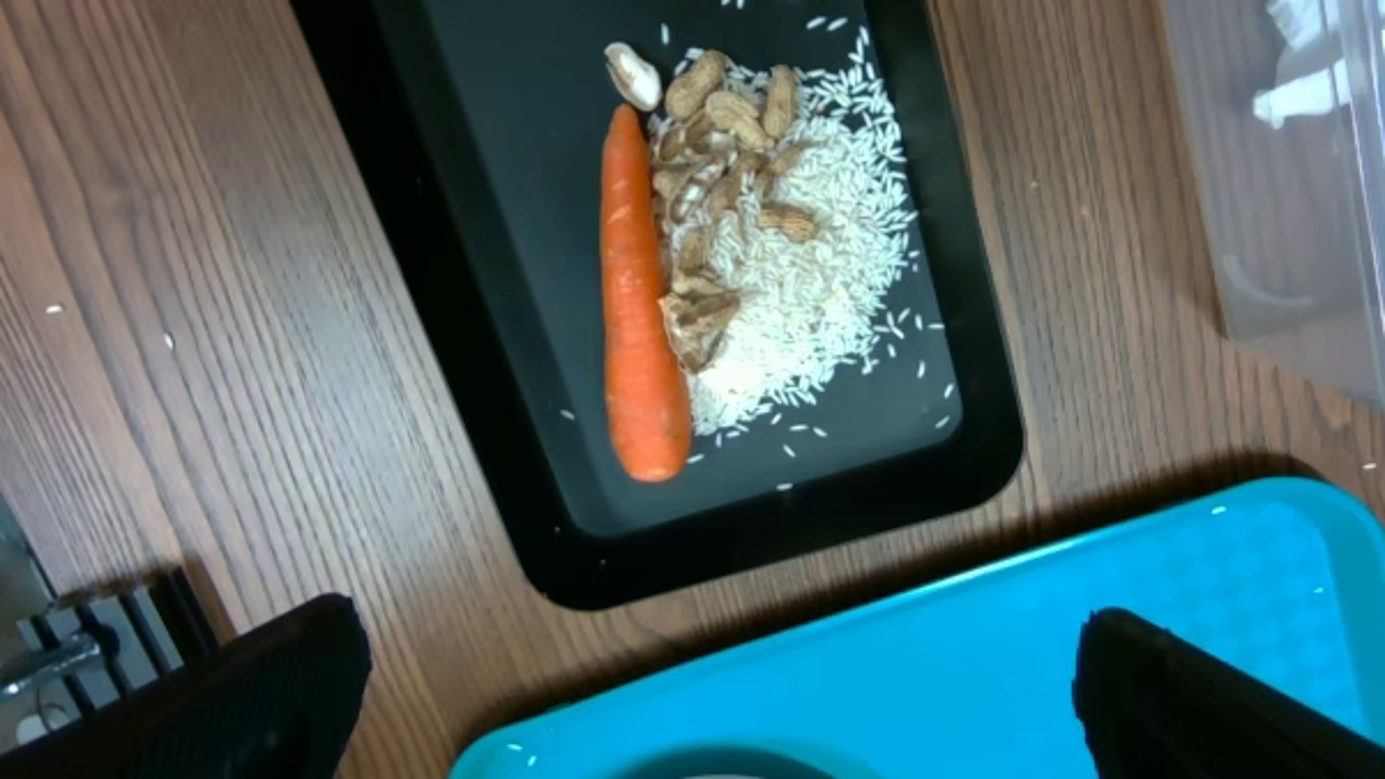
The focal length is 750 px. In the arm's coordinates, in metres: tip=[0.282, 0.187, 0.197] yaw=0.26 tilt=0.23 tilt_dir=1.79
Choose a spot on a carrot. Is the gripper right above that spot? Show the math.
Carrot: pixel (646, 395)
Where the gripper would land: (718, 356)
Offset right in the image ≈ -0.025 m
Offset up in the image ≈ -0.014 m
Image right, in the arm's axes = (cos(yaw), sin(yaw)) = (cos(0.26), sin(0.26)) = (0.966, 0.257)
Image up, in the arm's axes = (-sin(yaw), cos(yaw)) = (-0.257, 0.966)
Move = offset right × image right + offset up × image up = -0.025 × (0.966, 0.257) + (-0.014) × (-0.257, 0.966) = (-0.021, -0.020) m
Goal = tip + move = (0.282, 0.187) + (-0.021, -0.020) = (0.261, 0.167) m
Distance to move = √((-0.021)² + (-0.020)²) = 0.029 m
Lined up (within 0.02 m)? 0.029 ≥ 0.02, so no
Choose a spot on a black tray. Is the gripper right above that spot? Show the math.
Black tray: pixel (457, 40)
Where the gripper would land: (718, 356)
Offset right in the image ≈ -0.094 m
Offset up in the image ≈ 0.110 m
Image right, in the arm's axes = (cos(yaw), sin(yaw)) = (cos(0.26), sin(0.26)) = (0.966, 0.257)
Image up, in the arm's axes = (-sin(yaw), cos(yaw)) = (-0.257, 0.966)
Move = offset right × image right + offset up × image up = -0.094 × (0.966, 0.257) + 0.110 × (-0.257, 0.966) = (-0.119, 0.082) m
Goal = tip + move = (0.282, 0.187) + (-0.119, 0.082) = (0.163, 0.269) m
Distance to move = √((-0.119)² + 0.082²) = 0.145 m
Lined up (within 0.02 m)? 0.145 ≥ 0.02, so no
